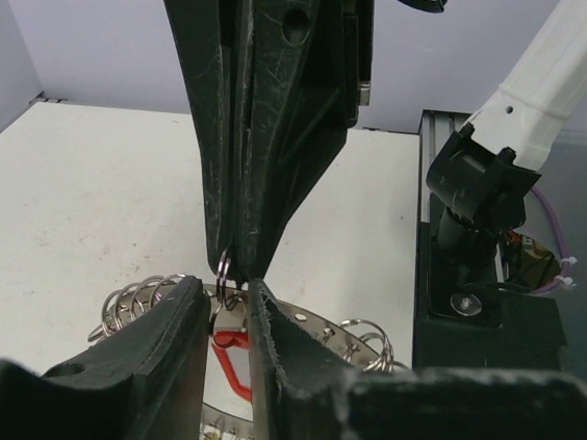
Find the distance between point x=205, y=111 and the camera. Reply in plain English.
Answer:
About 143 millimetres from the camera.
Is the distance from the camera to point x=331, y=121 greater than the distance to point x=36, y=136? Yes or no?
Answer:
no
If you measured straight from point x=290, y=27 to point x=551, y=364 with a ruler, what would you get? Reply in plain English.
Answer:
Around 433 millimetres.
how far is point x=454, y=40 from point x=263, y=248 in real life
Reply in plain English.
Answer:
I get 653 millimetres.
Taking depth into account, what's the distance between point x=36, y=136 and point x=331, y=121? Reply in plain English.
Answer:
They're about 730 millimetres apart.
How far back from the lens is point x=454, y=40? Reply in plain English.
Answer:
Close to 690 millimetres.
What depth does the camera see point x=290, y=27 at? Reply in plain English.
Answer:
It's roughly 135 millimetres from the lens.
